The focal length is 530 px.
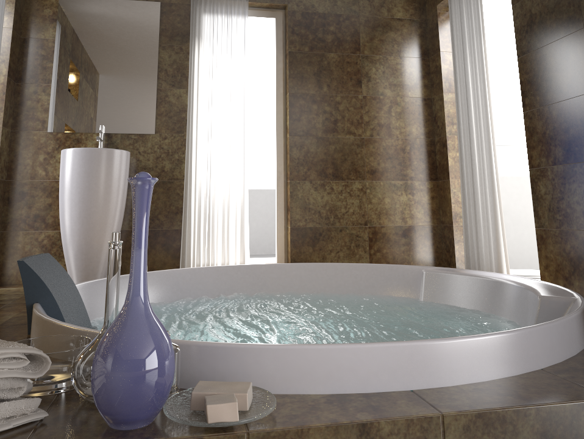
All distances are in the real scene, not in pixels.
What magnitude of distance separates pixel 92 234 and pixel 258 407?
2836 millimetres

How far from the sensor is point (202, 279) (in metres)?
2.64

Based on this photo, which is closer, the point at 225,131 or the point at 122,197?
the point at 122,197

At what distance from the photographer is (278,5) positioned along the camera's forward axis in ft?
13.8

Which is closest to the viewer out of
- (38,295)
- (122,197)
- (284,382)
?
(284,382)

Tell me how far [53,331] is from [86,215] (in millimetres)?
2287

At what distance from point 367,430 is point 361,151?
3.51 metres

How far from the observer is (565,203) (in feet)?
9.90

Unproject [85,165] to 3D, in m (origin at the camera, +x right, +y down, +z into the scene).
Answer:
(-1.36, -0.35, 3.47)

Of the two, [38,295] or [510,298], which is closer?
[38,295]

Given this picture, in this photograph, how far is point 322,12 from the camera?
4252 millimetres

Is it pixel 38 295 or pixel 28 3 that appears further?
pixel 28 3

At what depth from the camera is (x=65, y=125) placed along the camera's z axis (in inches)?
151

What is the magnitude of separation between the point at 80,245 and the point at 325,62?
2319 millimetres

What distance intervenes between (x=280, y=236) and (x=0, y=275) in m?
2.00

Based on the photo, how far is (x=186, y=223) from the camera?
4.01m

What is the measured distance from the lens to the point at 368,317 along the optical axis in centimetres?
207

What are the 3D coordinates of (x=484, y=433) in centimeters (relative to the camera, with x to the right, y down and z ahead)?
(33, 36, 101)

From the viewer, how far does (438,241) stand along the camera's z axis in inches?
176

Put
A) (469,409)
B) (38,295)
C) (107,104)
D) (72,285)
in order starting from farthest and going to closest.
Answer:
(107,104), (72,285), (38,295), (469,409)

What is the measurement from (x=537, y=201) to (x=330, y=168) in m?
1.59

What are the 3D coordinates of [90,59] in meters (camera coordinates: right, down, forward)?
(-1.55, -1.20, 3.87)

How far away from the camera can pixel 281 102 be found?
14.1ft
